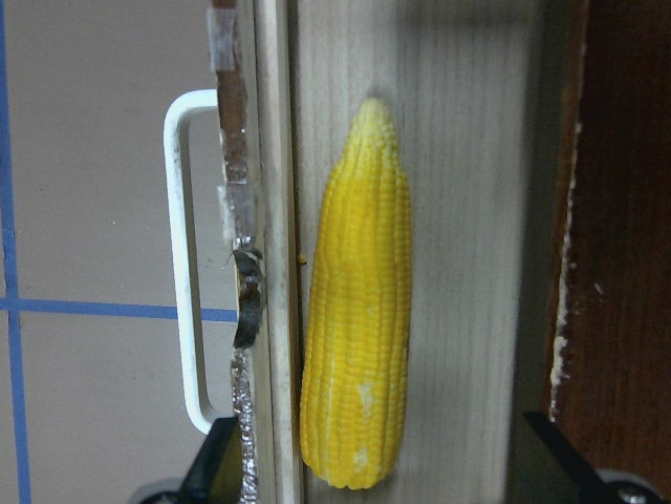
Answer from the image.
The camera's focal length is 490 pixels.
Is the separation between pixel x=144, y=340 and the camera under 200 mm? Nope
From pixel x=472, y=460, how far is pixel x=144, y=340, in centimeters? 27.0 cm
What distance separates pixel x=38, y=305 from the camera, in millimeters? 387 mm
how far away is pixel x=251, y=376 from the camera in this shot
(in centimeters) 18.9 cm
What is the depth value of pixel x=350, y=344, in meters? 0.190 m
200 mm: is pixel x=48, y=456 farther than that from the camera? Yep
